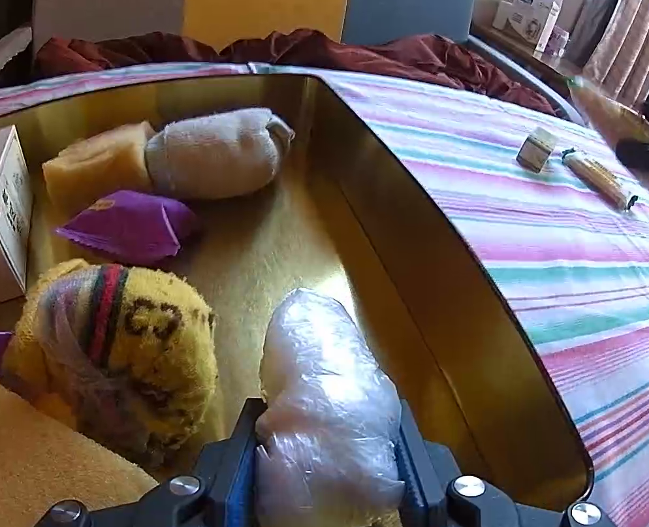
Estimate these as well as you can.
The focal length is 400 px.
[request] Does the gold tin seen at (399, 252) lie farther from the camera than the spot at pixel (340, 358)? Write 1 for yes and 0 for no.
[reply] 1
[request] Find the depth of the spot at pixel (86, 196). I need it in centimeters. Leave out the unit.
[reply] 18.0
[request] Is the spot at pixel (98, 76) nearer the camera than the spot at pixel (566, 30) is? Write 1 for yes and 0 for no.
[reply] 1
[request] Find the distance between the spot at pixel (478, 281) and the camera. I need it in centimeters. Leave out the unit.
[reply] 13.8
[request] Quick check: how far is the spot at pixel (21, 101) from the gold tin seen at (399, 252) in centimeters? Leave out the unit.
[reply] 40.7
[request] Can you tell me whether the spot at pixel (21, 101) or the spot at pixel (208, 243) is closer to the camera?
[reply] spot at pixel (208, 243)
